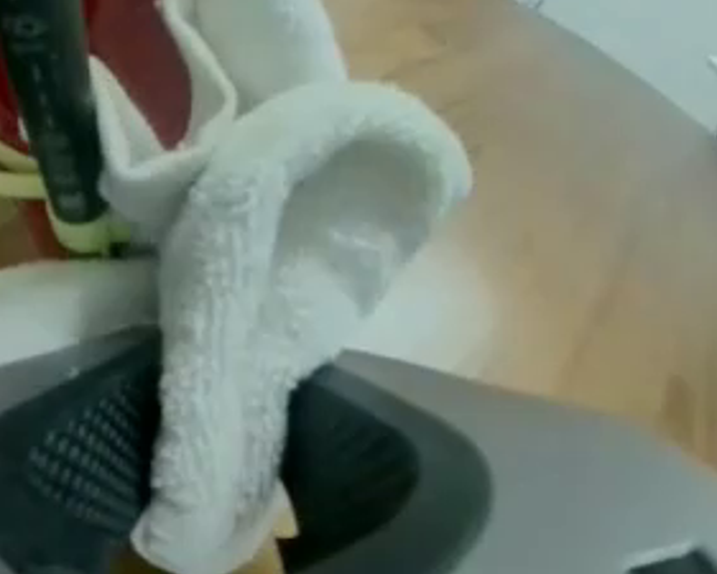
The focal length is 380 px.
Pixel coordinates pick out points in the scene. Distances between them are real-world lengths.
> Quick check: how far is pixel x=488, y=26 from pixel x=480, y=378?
42.6 centimeters
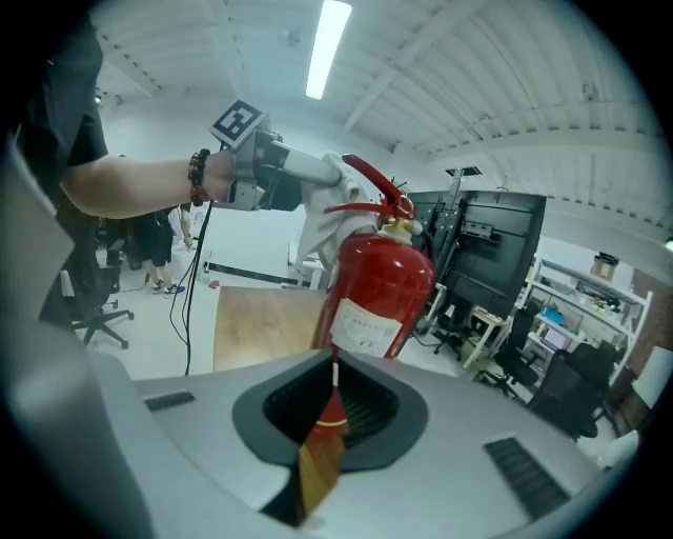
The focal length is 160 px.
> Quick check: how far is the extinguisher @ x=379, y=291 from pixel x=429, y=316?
274.9 centimeters
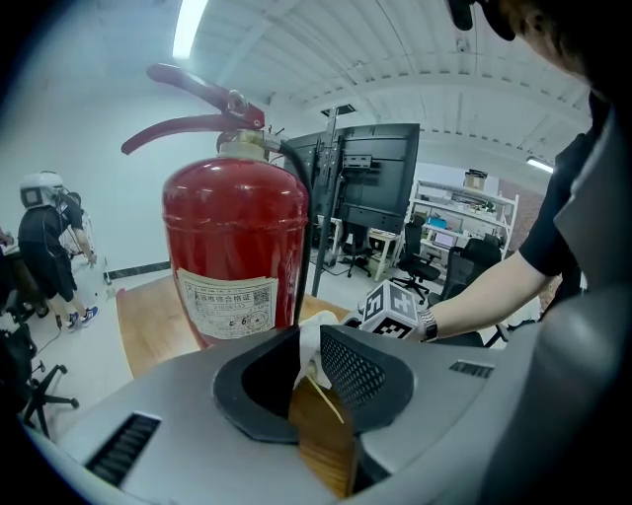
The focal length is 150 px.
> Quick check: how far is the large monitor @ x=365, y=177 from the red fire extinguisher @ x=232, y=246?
100.3 centimeters
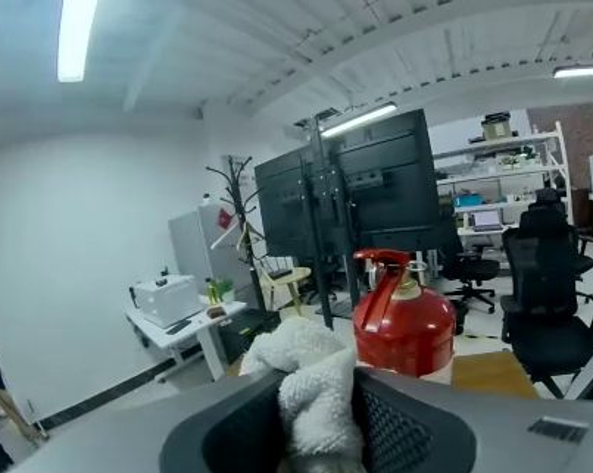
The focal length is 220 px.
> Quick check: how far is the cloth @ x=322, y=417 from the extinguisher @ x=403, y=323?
17.5 centimeters
